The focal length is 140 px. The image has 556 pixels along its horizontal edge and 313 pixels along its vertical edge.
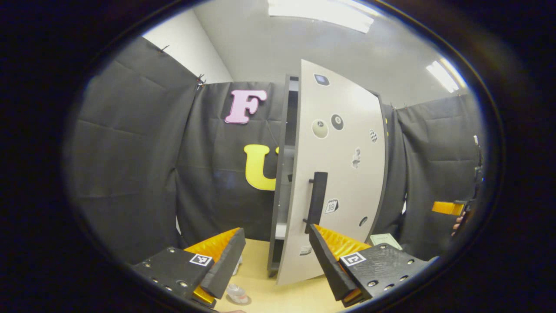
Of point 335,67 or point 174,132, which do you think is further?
point 335,67

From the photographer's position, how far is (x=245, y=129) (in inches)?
37.21

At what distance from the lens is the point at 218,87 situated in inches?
37.84

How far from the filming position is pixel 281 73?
80.56 inches

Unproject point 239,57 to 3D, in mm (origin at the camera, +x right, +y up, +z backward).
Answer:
(-652, 2046, -1736)

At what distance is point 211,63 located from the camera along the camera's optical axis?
4.789ft

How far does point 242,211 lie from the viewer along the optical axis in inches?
33.28

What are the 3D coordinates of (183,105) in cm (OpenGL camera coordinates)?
(-74.7, 50.0, -86.2)

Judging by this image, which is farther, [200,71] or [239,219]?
[200,71]

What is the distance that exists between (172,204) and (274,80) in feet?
8.692

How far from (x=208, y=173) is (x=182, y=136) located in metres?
0.399

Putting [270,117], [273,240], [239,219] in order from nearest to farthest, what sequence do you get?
[273,240]
[239,219]
[270,117]

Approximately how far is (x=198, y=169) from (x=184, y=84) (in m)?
0.830

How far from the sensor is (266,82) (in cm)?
103.7

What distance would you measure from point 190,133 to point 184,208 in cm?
63.6

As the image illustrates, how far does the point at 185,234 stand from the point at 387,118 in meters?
2.066

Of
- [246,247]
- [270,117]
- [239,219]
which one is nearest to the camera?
[246,247]

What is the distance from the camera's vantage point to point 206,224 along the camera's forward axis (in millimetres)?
812

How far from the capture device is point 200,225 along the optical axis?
0.799 m

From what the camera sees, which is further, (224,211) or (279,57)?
(279,57)

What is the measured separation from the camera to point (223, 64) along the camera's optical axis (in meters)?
1.897

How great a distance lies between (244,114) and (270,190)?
0.636 metres

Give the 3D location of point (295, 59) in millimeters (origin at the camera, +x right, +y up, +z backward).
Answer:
(312, 1841, -1671)
